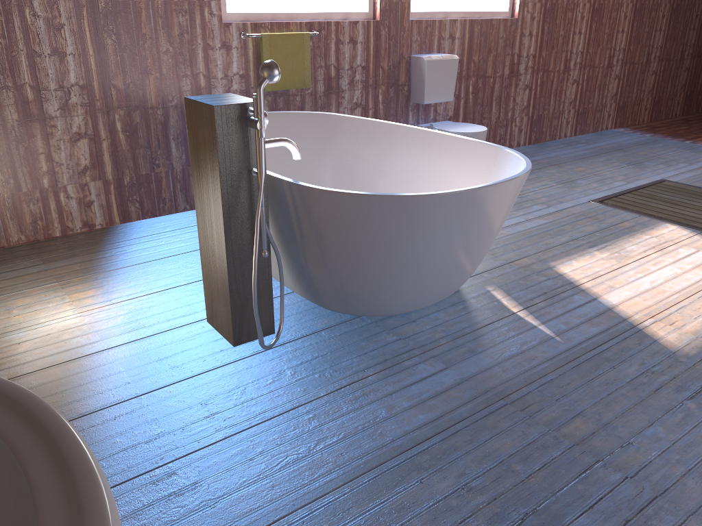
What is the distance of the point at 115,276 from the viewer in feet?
10.1

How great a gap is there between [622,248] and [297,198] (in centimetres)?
209

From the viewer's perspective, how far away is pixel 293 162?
3.81 meters

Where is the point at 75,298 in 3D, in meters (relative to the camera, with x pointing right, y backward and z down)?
(-1.29, -2.85, 0.17)

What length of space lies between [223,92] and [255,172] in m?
1.94

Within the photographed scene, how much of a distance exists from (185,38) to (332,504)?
3.02 m

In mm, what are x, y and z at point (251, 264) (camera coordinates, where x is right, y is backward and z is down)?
(-387, -2373, 4)

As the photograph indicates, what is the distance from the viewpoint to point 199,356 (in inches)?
93.9

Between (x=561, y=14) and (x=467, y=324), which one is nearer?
(x=467, y=324)

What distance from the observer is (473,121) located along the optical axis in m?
5.41

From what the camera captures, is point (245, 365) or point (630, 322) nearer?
point (245, 365)

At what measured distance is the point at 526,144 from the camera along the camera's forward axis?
5947 millimetres

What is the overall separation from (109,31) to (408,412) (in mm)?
2762

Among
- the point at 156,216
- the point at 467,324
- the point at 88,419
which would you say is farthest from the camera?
the point at 156,216

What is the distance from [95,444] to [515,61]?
15.9ft

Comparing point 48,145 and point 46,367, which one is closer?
point 46,367

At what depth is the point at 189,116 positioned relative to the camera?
2.27m

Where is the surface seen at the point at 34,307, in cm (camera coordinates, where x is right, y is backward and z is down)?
(-144, -276, 20)

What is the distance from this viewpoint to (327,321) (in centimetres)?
265

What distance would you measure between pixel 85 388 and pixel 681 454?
2000 millimetres

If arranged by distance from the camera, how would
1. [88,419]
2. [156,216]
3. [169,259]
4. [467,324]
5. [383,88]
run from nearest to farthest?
[88,419] < [467,324] < [169,259] < [156,216] < [383,88]

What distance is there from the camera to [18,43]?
3197 mm

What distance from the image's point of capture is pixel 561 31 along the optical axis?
5.73m
